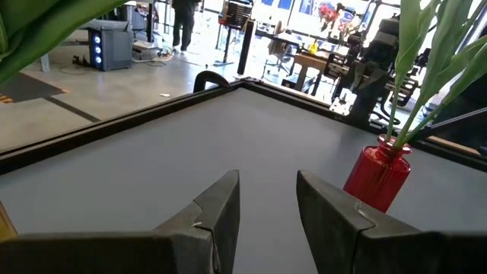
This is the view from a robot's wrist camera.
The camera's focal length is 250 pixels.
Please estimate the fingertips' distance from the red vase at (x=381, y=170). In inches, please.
7.4 inches

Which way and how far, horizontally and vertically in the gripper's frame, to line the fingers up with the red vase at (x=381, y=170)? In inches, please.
5.0 inches to the right; 2.3 inches down

